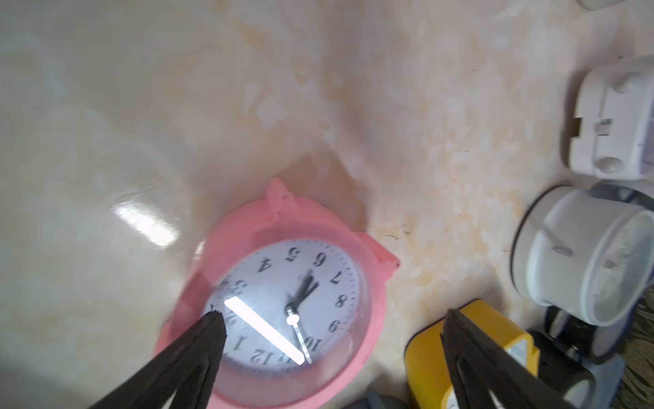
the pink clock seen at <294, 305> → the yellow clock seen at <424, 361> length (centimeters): 13
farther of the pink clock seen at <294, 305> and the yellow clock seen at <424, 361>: yellow clock
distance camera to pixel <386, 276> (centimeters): 12
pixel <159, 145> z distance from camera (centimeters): 11
